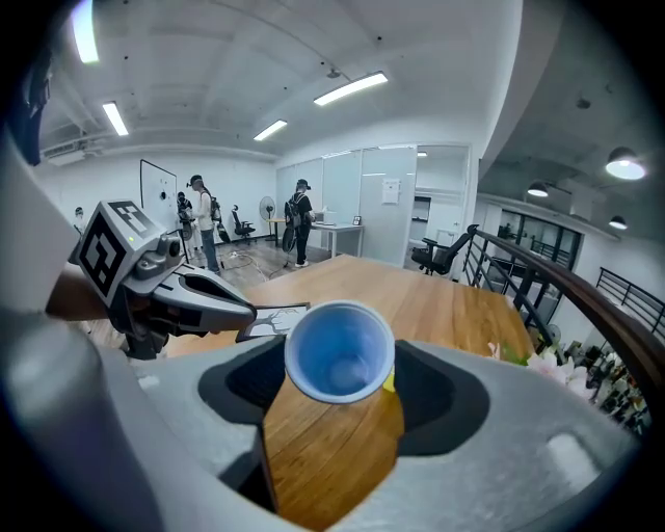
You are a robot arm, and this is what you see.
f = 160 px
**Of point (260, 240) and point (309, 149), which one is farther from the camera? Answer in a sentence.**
From the camera's viewpoint, the farther of point (309, 149) and point (260, 240) is point (260, 240).

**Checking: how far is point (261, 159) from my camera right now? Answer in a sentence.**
From where the picture was taken, point (261, 159) is about 15.0 feet away.

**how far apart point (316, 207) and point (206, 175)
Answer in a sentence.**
The distance of point (316, 207) from point (206, 175) is about 11.4 feet.

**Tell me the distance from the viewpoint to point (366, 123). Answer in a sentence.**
The distance from the camera to point (366, 123) is 8.8 feet.

